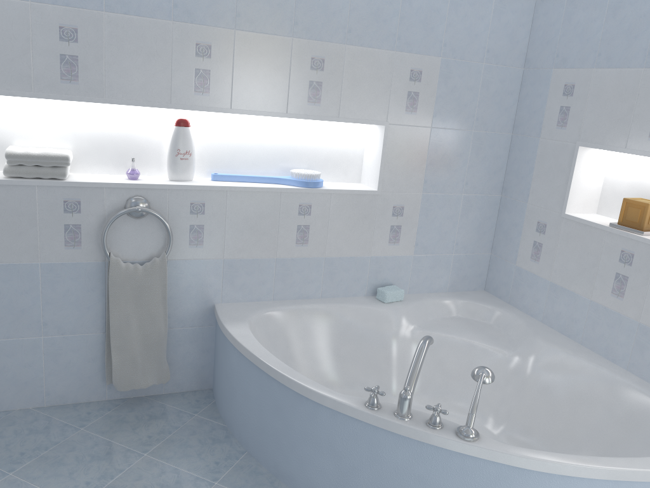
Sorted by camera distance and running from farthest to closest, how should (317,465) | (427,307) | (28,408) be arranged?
(427,307) → (28,408) → (317,465)

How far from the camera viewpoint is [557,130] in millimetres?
2709

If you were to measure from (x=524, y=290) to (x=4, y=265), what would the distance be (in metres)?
2.43

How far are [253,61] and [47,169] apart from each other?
3.12 feet

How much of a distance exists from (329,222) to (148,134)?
93 centimetres

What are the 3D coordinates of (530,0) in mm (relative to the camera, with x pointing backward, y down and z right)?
(-2817, -1218, 1031)

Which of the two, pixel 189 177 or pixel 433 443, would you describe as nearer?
pixel 433 443

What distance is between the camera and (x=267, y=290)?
8.94 feet

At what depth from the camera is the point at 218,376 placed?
8.44 feet

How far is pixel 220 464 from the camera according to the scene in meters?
2.22

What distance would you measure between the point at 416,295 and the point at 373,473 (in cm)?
127

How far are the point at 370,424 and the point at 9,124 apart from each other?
1.86 meters

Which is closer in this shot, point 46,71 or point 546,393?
point 46,71

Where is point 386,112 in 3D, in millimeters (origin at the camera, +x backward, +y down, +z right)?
(-2697, -628, 294)

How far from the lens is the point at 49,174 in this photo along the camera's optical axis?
2247mm

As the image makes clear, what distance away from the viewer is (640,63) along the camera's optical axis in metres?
2.29

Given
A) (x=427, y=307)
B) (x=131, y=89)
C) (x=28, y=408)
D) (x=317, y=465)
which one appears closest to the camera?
(x=317, y=465)

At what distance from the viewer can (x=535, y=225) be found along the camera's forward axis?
2.85m

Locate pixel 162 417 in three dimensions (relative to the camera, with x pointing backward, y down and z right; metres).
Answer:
(-2.49, 0.77, -0.72)

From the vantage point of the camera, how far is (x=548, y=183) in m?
2.76

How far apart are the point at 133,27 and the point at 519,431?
2346 mm

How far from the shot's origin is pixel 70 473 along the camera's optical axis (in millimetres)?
2091

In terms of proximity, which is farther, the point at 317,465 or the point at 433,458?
the point at 317,465
